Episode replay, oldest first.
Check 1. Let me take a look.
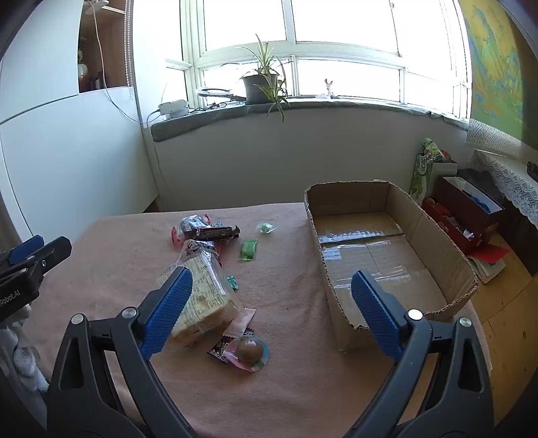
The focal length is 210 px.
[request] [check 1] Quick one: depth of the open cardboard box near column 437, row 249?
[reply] About 20.7 centimetres
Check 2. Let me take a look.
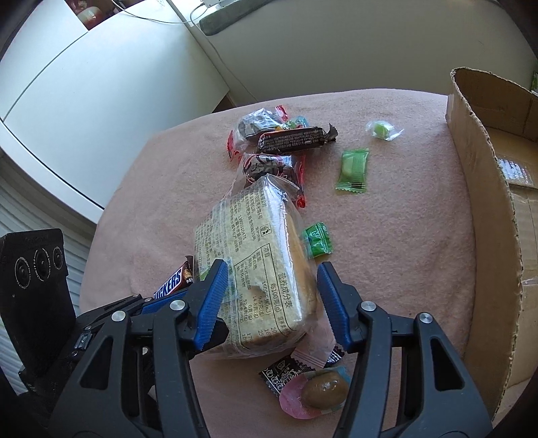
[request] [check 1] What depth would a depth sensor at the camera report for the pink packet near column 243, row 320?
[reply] About 20.6 centimetres
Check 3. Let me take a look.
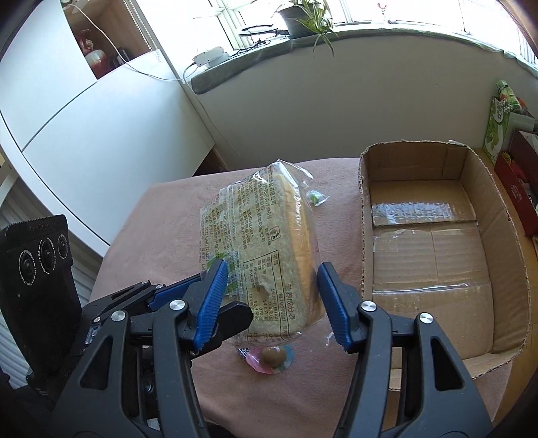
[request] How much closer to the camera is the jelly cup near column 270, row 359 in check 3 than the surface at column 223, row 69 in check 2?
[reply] 45.7 centimetres
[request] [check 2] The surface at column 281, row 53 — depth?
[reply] About 51.0 centimetres
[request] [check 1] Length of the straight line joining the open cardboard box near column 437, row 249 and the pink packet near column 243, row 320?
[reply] About 26.3 centimetres
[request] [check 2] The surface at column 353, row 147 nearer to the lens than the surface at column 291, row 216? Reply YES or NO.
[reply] NO
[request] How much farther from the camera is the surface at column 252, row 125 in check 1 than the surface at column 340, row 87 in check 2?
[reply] 15.1 centimetres
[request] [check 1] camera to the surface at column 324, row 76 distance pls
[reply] About 120.5 centimetres
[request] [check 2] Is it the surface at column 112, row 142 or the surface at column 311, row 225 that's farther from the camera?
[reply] The surface at column 112, row 142
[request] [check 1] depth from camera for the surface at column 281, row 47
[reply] About 110.3 centimetres
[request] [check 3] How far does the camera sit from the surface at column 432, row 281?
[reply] About 15.9 centimetres
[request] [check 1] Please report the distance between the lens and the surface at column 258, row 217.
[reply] About 39.6 centimetres
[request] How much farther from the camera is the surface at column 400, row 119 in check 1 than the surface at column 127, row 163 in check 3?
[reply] 14.7 centimetres
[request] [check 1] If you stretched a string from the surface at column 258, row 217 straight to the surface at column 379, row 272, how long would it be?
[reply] About 24.0 centimetres
